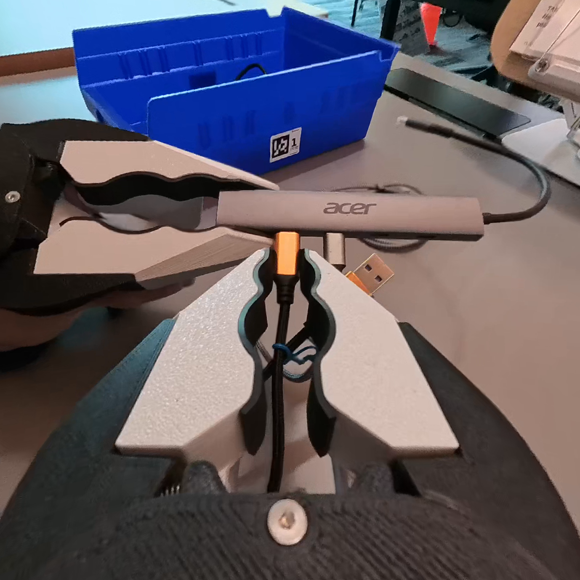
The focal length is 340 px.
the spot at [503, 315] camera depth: 0.26 meters
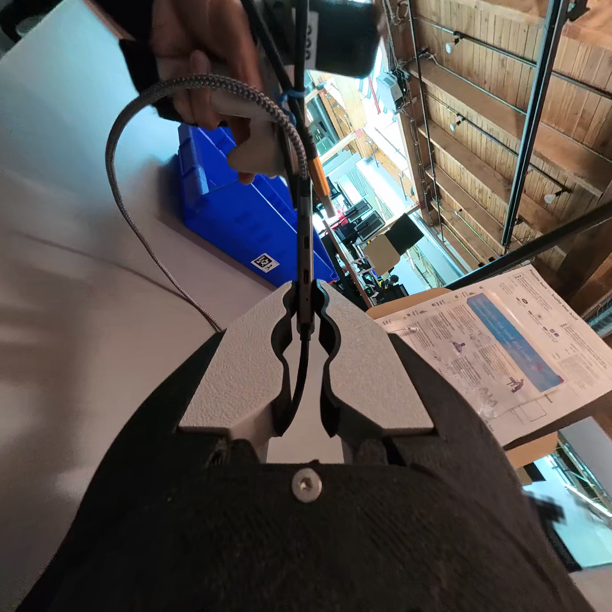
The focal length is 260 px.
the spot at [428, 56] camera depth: 4.42 meters
